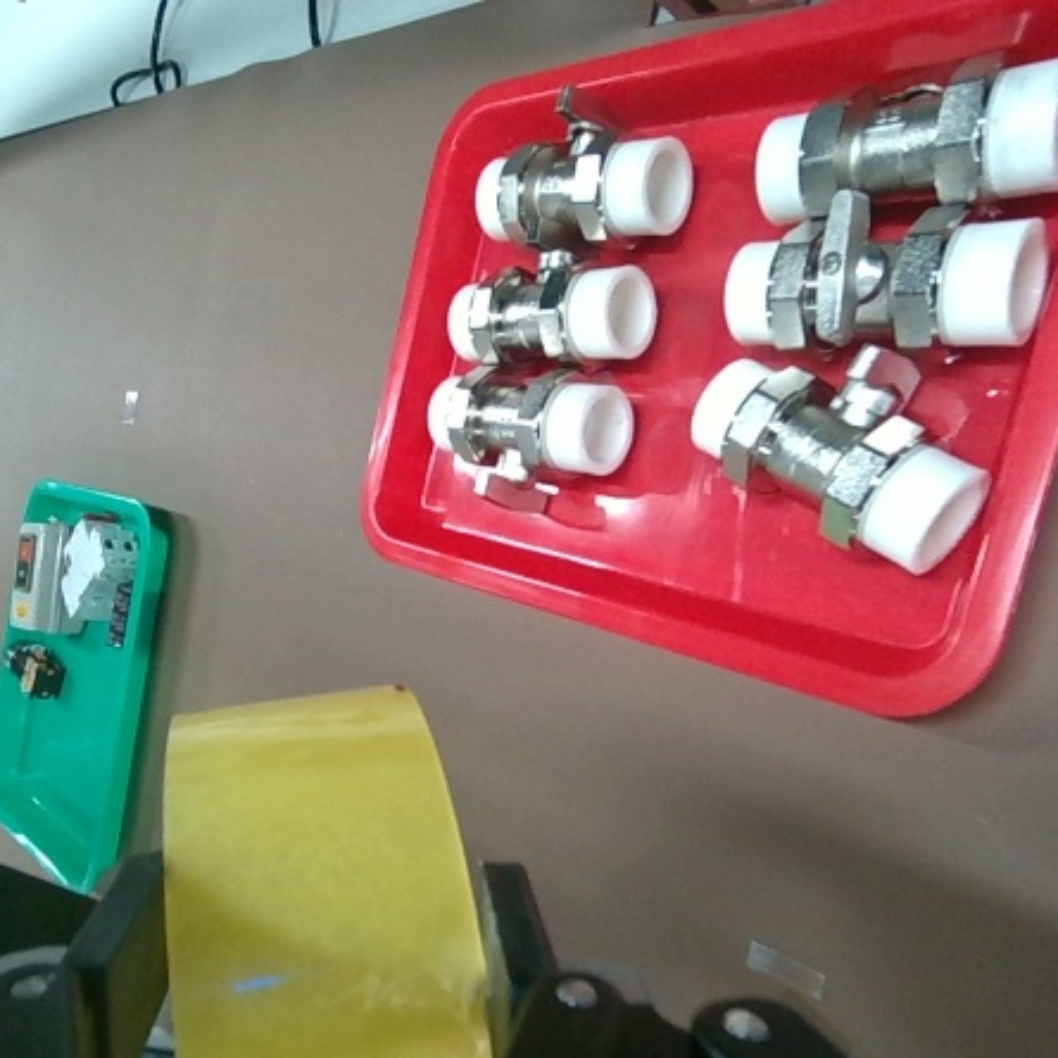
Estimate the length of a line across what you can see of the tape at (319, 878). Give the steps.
True span ≈ 4.9 cm
Opposite edges: (166, 936), (476, 907)
Span in the image = √((476 − 166)² + (936 − 907)²) = 311 px
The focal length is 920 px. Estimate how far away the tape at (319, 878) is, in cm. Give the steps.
Depth = focal length × true span ÷ span in the image = 920 × 4.9 ÷ 311 = 14.5 cm
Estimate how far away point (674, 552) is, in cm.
41.0
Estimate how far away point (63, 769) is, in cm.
84.6
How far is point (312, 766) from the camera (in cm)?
15.7
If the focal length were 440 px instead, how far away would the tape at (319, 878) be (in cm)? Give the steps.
Depth = focal length × true span ÷ span in the image = 440 × 4.9 ÷ 311 = 6.9 cm
